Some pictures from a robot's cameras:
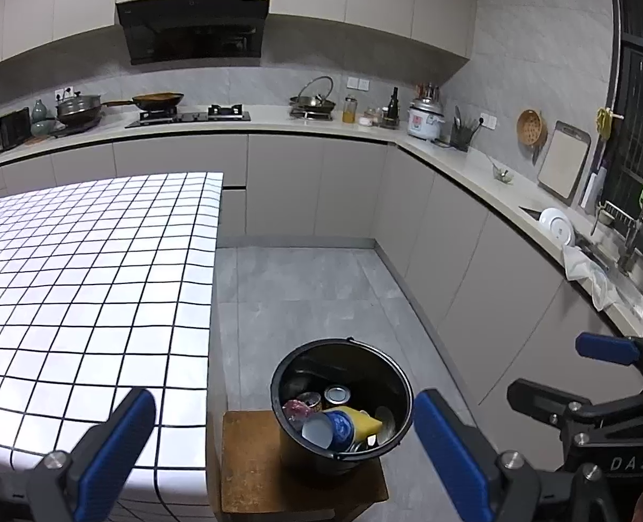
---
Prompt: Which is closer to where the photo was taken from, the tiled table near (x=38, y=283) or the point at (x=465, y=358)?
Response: the tiled table near (x=38, y=283)

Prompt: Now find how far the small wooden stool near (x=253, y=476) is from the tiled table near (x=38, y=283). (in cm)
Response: 54.4 cm

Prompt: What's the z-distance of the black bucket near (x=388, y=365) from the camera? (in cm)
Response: 56.9 cm

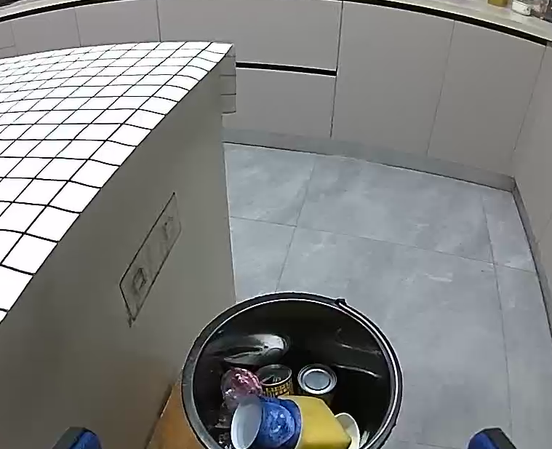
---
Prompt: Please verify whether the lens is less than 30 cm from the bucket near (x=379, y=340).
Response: no

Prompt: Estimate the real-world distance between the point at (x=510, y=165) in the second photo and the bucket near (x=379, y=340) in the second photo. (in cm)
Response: 171.0 cm

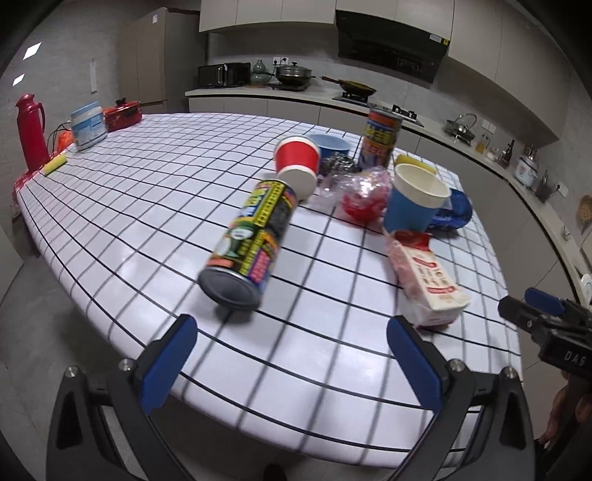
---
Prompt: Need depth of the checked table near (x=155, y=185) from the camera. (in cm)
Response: 30.9 cm

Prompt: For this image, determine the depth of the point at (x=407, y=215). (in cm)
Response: 22.4 cm

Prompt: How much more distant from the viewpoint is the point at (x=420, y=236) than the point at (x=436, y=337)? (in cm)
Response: 5.4 cm

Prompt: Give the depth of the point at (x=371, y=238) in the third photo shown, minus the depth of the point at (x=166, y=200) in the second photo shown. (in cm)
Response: -36.5 cm

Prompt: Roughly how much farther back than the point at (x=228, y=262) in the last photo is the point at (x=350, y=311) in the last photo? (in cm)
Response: 3.8 cm

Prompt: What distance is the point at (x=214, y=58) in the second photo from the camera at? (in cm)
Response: 67.6 cm

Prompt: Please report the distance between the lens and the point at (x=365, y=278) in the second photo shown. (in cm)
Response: 150.2 cm

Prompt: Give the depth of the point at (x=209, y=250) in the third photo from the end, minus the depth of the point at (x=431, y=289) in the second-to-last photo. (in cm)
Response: -102.1 cm

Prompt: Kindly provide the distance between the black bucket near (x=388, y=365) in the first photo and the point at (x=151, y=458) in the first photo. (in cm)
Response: 46.0 cm

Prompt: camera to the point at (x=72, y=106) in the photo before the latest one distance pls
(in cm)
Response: 55.1 cm

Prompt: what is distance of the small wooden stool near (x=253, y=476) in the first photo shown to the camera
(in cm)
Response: 55.5 cm

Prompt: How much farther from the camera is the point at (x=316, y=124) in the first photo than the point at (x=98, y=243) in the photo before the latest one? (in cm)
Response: 143.1 cm

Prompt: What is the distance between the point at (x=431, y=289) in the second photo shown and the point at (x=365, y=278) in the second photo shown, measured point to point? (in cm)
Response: 23.7 cm

